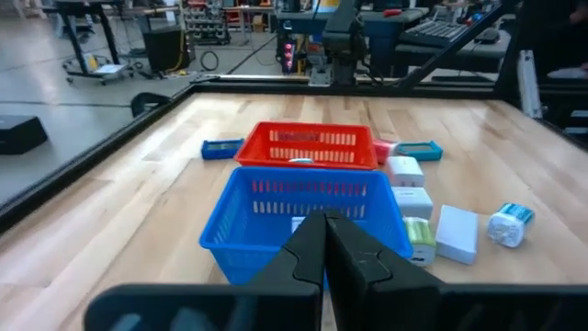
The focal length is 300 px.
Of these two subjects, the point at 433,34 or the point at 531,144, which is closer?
the point at 531,144

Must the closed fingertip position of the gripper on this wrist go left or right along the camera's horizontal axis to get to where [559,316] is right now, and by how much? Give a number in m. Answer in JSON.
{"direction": "right", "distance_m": 0.022}

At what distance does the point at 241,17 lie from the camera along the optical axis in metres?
5.343

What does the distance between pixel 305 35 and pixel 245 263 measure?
986mm

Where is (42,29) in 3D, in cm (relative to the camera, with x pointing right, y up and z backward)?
(-459.6, 250.3, -533.2)

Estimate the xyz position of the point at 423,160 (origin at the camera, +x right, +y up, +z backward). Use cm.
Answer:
(18.4, 1.1, -43.2)

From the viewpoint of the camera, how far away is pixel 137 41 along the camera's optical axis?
4811 millimetres

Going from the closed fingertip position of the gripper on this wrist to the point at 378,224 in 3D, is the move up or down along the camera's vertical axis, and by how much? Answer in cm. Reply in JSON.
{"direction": "down", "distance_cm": 3.4}

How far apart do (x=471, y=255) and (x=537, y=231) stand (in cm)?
10.3

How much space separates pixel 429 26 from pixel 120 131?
1047mm

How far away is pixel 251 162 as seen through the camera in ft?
1.039

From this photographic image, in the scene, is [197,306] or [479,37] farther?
[479,37]

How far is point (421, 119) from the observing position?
574 mm

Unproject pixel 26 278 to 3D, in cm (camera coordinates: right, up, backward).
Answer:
(-23.7, -9.6, -25.8)

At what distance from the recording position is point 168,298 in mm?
34

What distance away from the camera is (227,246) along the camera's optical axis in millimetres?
212

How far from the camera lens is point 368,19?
0.920 meters

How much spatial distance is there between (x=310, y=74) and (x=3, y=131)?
2688 mm

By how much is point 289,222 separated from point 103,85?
4.411 meters

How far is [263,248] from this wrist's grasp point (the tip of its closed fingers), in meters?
0.114

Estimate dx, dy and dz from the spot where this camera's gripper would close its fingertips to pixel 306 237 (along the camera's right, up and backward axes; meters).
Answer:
(-0.008, 0.001, 0.030)

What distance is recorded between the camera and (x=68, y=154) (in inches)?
89.76

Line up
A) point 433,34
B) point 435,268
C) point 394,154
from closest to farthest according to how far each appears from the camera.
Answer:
point 435,268
point 394,154
point 433,34

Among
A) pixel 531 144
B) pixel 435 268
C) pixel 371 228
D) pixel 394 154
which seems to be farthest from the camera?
pixel 531 144

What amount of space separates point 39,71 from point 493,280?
5901 mm

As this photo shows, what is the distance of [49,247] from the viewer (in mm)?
288

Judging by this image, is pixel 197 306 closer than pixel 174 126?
Yes
